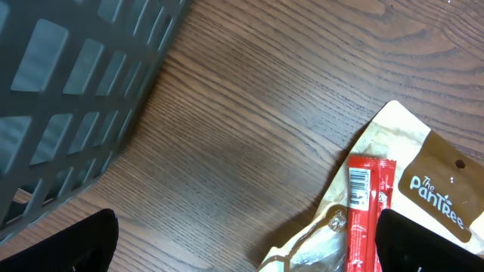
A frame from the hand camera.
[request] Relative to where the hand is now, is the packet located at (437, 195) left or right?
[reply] I'd say right.
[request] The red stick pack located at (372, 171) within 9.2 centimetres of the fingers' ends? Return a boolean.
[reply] false
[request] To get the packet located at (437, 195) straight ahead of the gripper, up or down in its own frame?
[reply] You'd move down.
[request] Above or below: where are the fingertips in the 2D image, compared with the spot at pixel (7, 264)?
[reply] In the 2D image, the fingertips are above the spot at pixel (7, 264).
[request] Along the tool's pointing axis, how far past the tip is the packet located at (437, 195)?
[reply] 86 millimetres ahead.
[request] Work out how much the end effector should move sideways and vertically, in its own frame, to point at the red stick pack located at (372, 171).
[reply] You'd move 103 millimetres right and 37 millimetres down.
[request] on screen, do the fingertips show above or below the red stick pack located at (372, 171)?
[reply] The fingertips appear below the red stick pack located at (372, 171) in the picture.
